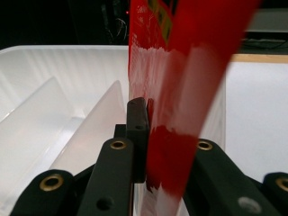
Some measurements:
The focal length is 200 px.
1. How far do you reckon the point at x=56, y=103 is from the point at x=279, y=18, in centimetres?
169.9 cm
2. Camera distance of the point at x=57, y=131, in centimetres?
22.3 cm
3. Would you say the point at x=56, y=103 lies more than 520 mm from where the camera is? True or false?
false
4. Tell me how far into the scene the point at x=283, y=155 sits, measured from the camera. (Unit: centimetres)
18.4 cm
